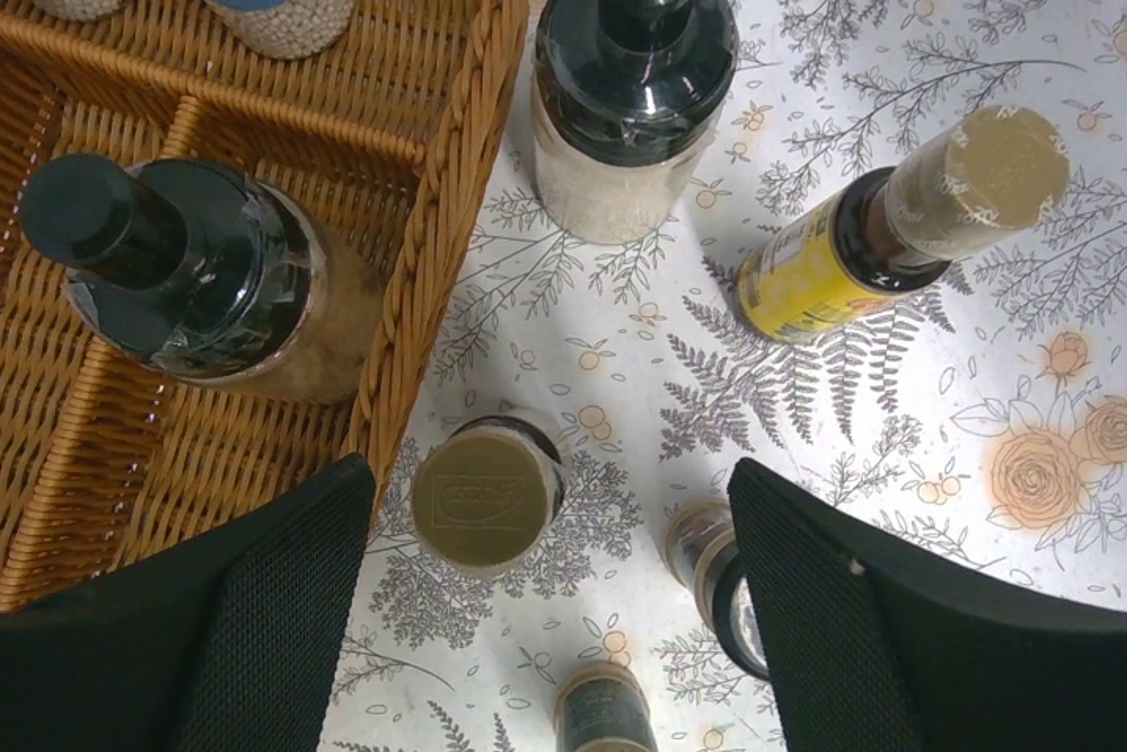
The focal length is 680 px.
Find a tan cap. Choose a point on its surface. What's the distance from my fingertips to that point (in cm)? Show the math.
Where the fingertips would meet: at (553, 470), depth: about 14.9 cm
Tan cap: at (978, 184), depth: about 14.4 cm
Forward = object depth - fingertip depth = 14.4 - 14.9 = -0.5 cm
Right of the fingertips: about 9.2 cm
Down from the fingertips: about -6.2 cm
Straight-line distance = sqrt(forward^2 + right^2 + down^2) = sqrt((-0.5)^2 + 9.2^2 + (-6.2)^2) = 11.1 cm
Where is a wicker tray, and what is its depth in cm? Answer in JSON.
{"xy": [71, 460], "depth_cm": 23.0}
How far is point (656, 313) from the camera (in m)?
0.295
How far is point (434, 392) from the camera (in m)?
0.292
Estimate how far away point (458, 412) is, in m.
0.292
